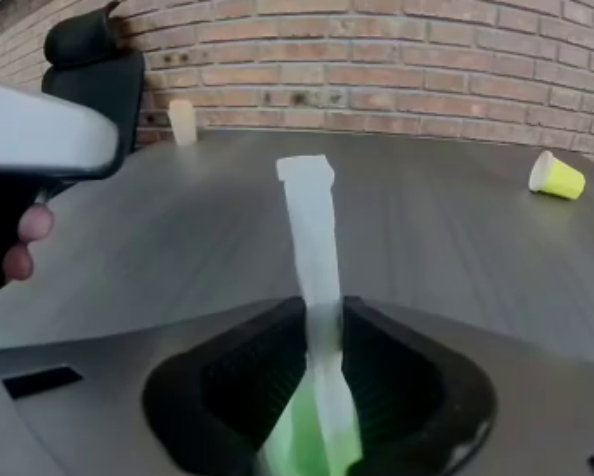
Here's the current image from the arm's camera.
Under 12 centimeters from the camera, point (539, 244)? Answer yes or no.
No

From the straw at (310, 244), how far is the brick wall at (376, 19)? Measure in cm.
60.2

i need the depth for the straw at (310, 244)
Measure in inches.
4.3

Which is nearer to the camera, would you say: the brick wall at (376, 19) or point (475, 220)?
point (475, 220)

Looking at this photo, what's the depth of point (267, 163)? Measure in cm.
48.2

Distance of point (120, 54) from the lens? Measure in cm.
52.4

